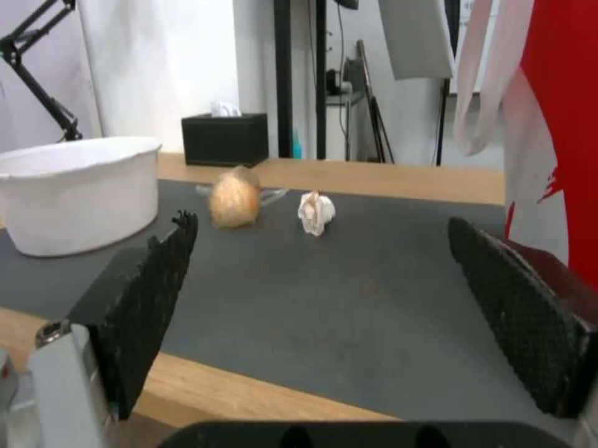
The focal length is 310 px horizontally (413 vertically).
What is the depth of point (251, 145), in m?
0.791
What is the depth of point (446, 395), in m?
0.223
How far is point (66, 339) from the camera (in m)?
0.065
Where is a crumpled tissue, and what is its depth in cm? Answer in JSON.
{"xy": [315, 213], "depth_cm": 43.1}
